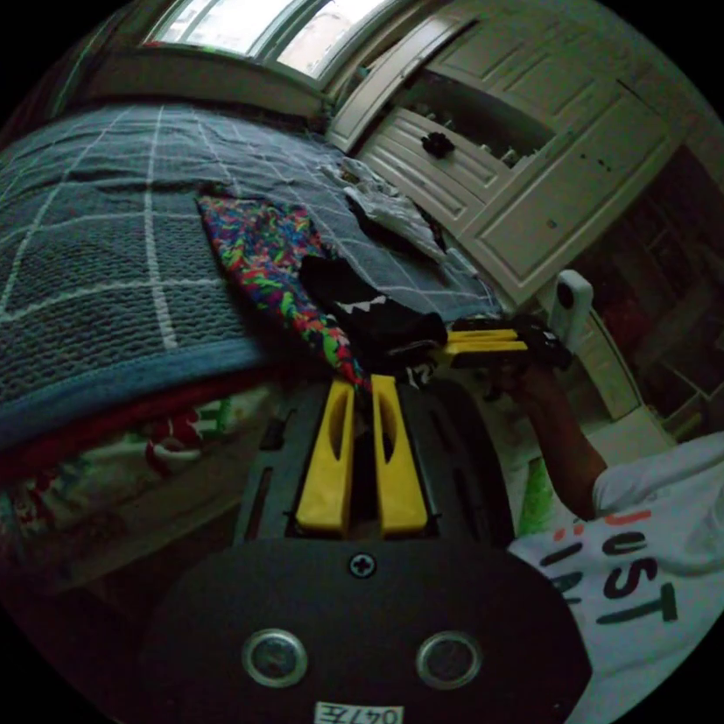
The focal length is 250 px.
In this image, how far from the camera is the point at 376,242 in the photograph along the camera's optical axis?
2.176 ft

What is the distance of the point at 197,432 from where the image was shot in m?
0.159

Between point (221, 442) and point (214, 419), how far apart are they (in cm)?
1.9

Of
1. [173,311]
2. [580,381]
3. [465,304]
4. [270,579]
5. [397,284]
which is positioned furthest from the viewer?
[580,381]

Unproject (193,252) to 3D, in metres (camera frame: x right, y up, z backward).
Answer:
(-0.221, 0.146, -0.261)

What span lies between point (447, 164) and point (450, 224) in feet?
1.270

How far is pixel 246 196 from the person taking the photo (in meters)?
0.426

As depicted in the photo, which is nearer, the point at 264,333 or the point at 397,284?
the point at 264,333

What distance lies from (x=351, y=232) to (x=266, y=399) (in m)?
0.553

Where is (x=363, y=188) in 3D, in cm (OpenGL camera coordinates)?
(0.4, 60.6, -74.3)

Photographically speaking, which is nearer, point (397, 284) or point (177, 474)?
point (177, 474)

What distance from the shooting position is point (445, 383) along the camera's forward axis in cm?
42.9

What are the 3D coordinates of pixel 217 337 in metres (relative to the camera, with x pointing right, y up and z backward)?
(-0.138, 0.025, -0.212)

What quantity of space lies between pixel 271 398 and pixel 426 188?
153.4cm

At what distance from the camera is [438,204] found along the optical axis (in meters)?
1.219

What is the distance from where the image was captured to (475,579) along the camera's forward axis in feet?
0.126

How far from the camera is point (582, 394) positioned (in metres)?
1.197

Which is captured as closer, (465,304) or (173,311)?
(173,311)

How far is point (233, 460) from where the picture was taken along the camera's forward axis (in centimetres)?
18.1

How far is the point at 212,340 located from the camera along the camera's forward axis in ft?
0.675

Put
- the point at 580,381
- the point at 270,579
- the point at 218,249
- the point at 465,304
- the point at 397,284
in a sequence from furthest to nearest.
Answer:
the point at 580,381 → the point at 465,304 → the point at 397,284 → the point at 218,249 → the point at 270,579

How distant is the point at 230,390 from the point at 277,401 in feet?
0.149

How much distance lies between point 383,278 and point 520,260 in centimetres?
98.4
